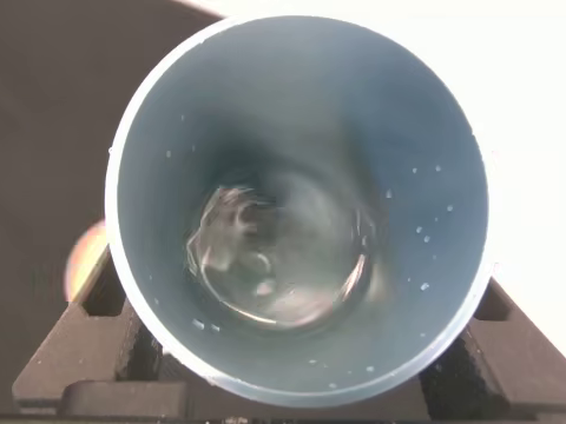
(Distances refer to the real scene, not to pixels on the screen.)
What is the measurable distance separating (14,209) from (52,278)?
0.066 metres

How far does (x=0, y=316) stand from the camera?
0.271 metres

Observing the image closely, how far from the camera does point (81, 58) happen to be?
347mm

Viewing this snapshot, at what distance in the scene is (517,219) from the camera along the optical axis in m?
0.461

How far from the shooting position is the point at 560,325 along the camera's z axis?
42.5 cm

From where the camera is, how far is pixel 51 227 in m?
0.299

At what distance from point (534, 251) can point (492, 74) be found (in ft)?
0.720

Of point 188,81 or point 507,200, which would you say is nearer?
point 188,81

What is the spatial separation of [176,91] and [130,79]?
327mm

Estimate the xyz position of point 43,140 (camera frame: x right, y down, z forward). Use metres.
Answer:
(-0.208, -0.062, 0.315)

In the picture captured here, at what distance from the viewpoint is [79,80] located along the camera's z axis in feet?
1.116

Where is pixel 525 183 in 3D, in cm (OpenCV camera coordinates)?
(29.1, -3.5, 48.2)

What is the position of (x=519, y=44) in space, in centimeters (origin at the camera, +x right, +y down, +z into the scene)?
(29.0, -20.7, 49.3)

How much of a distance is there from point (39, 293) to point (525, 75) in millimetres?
584

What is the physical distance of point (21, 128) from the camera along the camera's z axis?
0.312 metres

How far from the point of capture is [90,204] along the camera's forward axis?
12.36 inches

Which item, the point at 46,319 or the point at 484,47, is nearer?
the point at 46,319

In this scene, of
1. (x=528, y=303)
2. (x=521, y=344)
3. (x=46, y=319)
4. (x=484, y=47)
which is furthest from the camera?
(x=484, y=47)

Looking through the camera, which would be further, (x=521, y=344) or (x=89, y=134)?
(x=89, y=134)

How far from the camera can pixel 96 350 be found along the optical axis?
0.215ft

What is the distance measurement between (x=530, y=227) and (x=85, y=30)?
1.723ft

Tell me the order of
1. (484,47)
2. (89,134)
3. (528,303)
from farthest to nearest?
(484,47)
(528,303)
(89,134)

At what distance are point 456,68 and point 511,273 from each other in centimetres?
24.9
